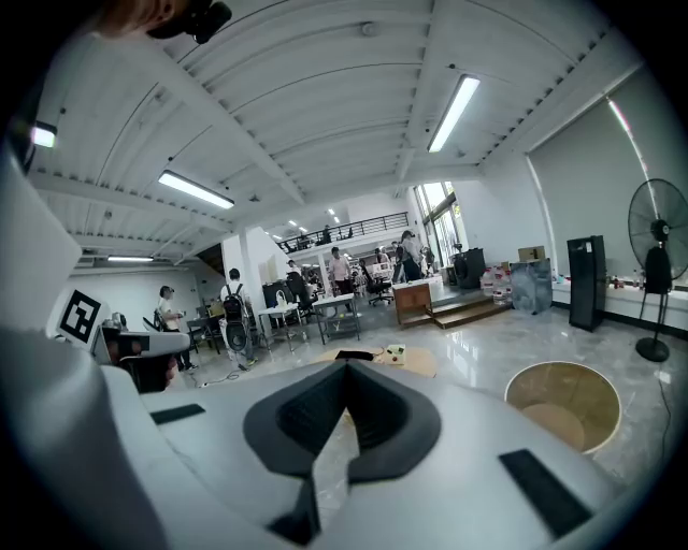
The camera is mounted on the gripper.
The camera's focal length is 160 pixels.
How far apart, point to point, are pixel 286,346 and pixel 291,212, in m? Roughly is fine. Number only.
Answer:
2.8
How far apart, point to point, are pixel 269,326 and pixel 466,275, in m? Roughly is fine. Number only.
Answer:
4.7
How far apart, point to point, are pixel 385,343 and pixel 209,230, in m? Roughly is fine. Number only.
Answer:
4.8
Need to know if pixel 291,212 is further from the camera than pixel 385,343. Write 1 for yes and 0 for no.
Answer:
1
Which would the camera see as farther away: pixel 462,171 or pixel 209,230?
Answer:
pixel 209,230
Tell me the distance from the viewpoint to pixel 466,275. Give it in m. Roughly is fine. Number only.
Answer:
3.3
